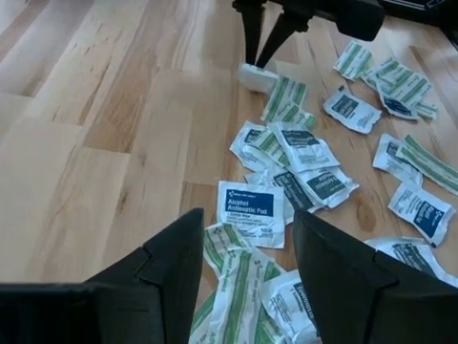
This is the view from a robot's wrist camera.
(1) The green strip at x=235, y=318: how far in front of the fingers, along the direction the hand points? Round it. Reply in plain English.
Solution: About 5cm along the axis.
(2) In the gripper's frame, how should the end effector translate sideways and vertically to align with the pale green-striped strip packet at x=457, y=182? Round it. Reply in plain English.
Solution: It's 22cm to the right and 6cm down.
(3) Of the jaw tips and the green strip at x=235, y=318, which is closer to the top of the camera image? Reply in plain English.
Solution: The jaw tips are closer to the top edge than the green strip at x=235, y=318.
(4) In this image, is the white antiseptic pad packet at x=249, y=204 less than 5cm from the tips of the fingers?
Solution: No
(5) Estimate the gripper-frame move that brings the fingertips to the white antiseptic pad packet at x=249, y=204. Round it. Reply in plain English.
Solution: It's 1cm to the right, 5cm down and 12cm forward.
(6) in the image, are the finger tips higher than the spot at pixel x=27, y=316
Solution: Yes.
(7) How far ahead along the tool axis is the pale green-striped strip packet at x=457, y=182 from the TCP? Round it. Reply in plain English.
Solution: Close to 19cm.
